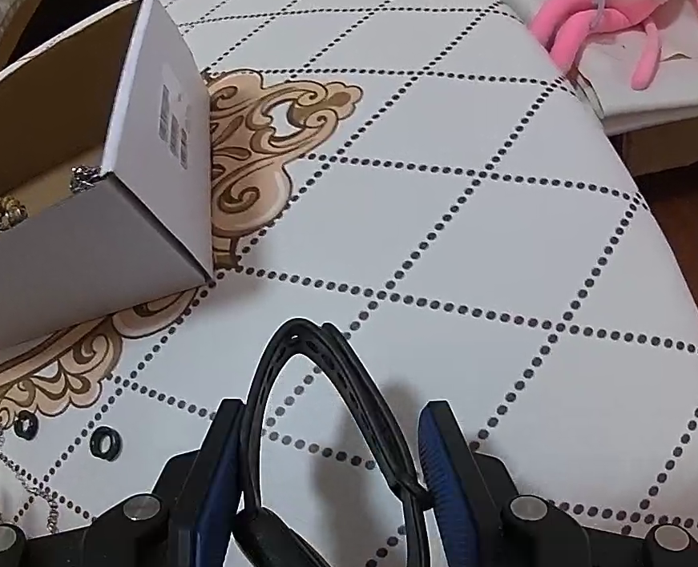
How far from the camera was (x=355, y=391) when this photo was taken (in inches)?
4.77

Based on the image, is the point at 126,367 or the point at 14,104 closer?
the point at 126,367

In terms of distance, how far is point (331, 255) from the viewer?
18.3 cm

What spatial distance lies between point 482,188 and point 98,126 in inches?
7.99

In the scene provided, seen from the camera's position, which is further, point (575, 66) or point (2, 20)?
point (2, 20)

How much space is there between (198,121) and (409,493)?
0.182 meters

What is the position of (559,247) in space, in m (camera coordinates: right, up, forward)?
(0.075, 0.013, 0.164)

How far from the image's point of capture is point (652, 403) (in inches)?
5.24

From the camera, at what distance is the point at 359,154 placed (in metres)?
0.202

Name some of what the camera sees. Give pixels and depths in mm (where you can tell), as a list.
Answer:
- black watch band (338, 464)
- silver chain necklace (6, 484)
- white dotted table (458, 224): 177 mm
- open cardboard box (58, 272): 161 mm

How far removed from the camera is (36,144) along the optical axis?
234 mm

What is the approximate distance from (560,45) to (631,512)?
1.836 ft

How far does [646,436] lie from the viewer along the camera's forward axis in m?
0.129

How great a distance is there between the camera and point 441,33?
228 millimetres

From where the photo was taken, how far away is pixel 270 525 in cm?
8.1

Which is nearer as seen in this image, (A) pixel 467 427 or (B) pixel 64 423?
(A) pixel 467 427

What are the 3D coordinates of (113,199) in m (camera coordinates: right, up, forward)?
(-0.071, 0.026, 0.136)

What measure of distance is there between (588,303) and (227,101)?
195 mm
